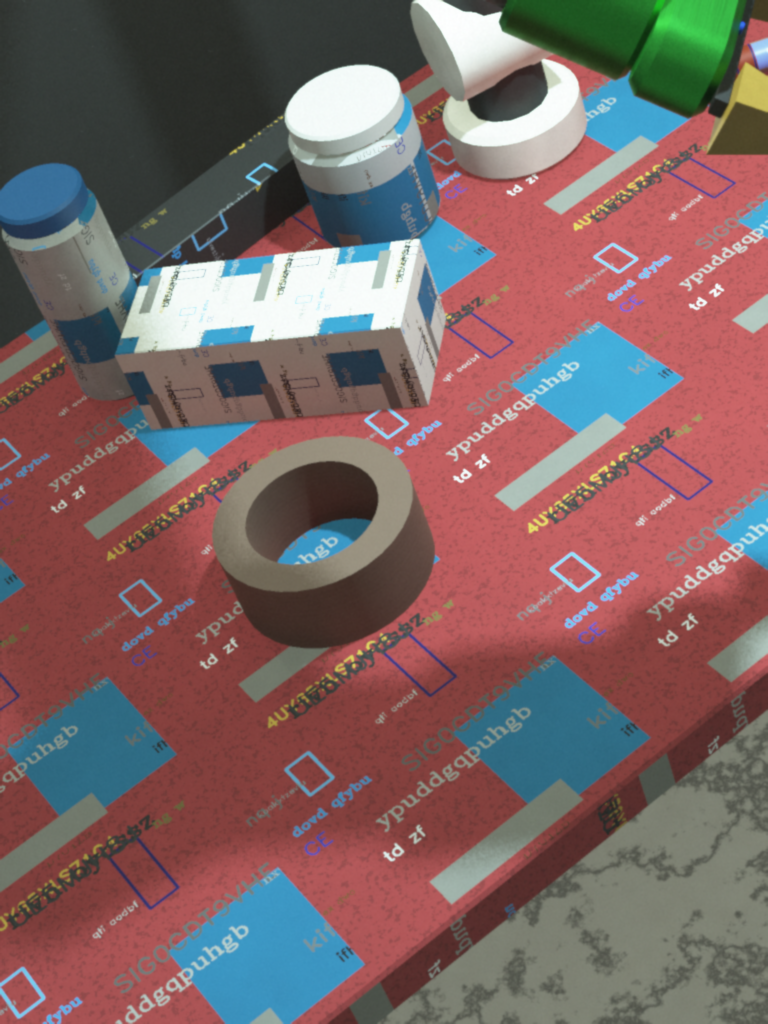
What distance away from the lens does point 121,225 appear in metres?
1.78

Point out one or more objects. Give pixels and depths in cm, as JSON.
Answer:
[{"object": "box", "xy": [284, 336], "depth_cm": 124.2}]

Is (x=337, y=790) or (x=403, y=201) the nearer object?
(x=337, y=790)

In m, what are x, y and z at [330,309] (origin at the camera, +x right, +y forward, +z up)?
(-0.031, 1.248, 0.119)

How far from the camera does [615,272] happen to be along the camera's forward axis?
1.30m

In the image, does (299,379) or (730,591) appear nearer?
(730,591)

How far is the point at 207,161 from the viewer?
70.92 inches

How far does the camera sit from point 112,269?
1287 millimetres

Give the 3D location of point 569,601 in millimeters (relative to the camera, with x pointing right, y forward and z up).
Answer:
(98, 1131, -48)

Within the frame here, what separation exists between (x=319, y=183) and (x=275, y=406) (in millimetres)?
155

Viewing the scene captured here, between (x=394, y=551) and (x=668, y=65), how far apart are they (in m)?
0.37

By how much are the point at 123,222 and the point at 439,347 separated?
0.56m

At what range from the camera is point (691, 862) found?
1.97 m

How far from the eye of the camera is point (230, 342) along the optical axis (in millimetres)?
1253

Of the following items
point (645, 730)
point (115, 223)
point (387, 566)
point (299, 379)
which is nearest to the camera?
point (645, 730)

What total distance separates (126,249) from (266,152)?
4.62 inches

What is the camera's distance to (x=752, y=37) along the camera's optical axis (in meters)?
1.43

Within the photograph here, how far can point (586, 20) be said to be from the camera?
2.774ft
